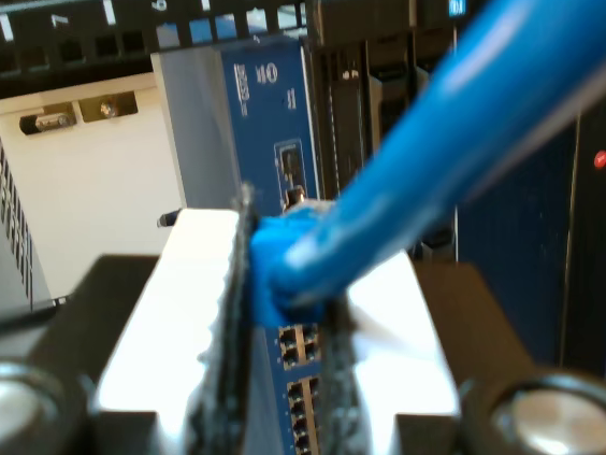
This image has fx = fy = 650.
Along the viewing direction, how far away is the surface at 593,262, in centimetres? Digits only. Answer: 48.4
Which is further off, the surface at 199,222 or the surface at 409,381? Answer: surface at 199,222
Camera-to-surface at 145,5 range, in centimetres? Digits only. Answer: 31.7
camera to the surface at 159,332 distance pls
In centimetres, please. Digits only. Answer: 7.6
